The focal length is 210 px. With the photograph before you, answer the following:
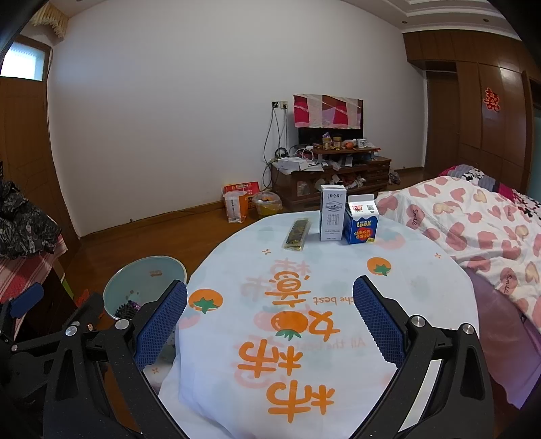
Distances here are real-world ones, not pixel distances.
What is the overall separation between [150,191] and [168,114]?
0.805 metres

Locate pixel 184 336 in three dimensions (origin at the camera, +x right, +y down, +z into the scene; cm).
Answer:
(-13.1, 18.1, 27.5)

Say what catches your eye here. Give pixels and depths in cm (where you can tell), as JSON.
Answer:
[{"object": "orange-and-white bag", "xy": [237, 203], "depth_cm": 183.4}, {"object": "shorter blue carton", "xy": [360, 224], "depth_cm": 44.9}, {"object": "cluttered dark TV cabinet", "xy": [331, 175], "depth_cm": 203.3}, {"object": "tall white milk carton", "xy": [332, 211], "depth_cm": 46.2}, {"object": "flat dark snack packet", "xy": [297, 233], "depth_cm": 50.5}, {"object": "bed", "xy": [473, 222]}]

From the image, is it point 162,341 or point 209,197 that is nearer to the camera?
point 162,341

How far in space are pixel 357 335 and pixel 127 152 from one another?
2.221 m

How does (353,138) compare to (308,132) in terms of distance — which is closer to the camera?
(308,132)

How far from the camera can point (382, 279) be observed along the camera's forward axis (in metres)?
0.354

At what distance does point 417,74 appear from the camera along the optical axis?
7.698 ft

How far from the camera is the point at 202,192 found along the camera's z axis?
2125 millimetres

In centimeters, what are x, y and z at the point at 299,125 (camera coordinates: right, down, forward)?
(32.8, -99.0, 196.7)

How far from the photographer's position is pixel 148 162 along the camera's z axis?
1.776 m

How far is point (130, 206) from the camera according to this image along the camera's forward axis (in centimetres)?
188.3

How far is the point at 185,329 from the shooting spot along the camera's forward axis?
28.7 cm

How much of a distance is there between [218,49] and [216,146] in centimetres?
106.7

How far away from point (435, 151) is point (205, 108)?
4.025 metres

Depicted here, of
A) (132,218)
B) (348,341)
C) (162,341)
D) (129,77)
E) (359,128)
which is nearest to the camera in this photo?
(162,341)

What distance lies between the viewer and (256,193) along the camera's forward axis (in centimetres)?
201.4

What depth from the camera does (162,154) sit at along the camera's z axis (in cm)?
179.6
